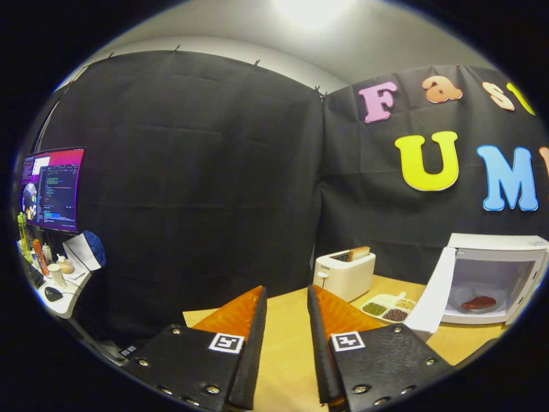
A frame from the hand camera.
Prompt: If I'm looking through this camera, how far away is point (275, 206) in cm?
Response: 96.8 cm

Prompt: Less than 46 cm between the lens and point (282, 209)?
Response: no

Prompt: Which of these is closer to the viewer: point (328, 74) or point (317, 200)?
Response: point (317, 200)

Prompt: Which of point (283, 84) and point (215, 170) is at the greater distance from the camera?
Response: point (283, 84)

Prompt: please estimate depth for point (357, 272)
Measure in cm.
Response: 48.8 cm

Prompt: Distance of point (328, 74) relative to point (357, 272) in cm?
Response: 246.1 cm

